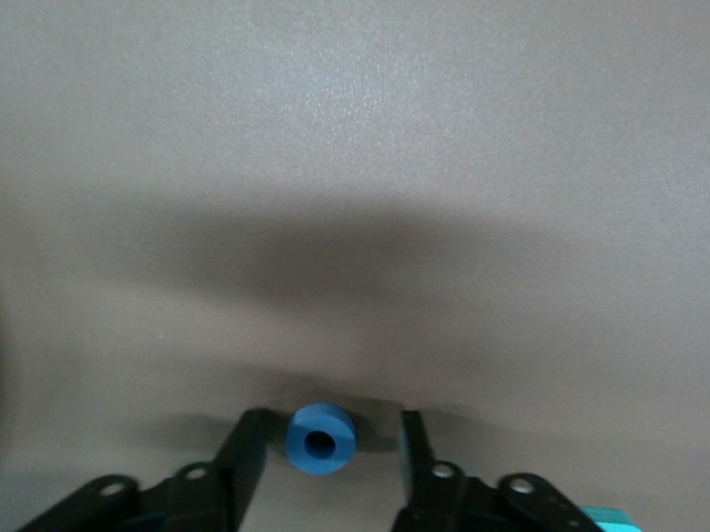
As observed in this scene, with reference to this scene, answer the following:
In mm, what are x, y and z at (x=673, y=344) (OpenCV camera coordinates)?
(115, 27, 155)

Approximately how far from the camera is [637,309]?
0.496 feet

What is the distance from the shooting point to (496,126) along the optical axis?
135 mm

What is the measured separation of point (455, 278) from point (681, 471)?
12.3 centimetres

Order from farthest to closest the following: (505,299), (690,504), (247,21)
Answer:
(690,504), (505,299), (247,21)

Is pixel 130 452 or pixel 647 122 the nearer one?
pixel 647 122

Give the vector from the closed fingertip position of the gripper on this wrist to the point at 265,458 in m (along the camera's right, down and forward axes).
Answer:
(-0.025, 0.009, -0.002)

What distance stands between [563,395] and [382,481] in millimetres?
75

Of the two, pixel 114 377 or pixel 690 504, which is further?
pixel 690 504

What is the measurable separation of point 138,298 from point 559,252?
144mm

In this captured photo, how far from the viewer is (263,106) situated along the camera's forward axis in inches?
5.19

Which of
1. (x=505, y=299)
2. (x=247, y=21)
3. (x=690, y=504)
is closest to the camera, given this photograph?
(x=247, y=21)

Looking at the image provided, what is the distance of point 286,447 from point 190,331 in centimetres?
5.3

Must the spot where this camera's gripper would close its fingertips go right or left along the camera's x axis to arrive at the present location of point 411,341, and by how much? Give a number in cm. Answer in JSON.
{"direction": "right", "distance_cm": 2.9}

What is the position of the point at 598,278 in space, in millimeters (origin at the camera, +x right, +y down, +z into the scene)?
(83, 3, 148)

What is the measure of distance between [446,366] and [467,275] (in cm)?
3.4

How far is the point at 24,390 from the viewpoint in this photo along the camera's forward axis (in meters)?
0.150

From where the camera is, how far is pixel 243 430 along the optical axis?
5.61 inches

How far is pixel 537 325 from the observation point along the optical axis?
151mm

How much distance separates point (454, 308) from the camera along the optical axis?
0.149 meters

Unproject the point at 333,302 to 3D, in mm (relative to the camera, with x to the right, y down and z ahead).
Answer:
(-9, 11, 147)

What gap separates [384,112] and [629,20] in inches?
3.12

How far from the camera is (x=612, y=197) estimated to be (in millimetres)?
142

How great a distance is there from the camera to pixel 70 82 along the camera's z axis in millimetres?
128

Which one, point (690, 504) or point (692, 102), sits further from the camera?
point (690, 504)

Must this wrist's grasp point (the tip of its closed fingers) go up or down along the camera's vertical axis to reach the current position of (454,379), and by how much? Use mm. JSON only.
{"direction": "up", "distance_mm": 23}

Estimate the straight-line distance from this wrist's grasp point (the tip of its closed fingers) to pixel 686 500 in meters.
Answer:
0.144
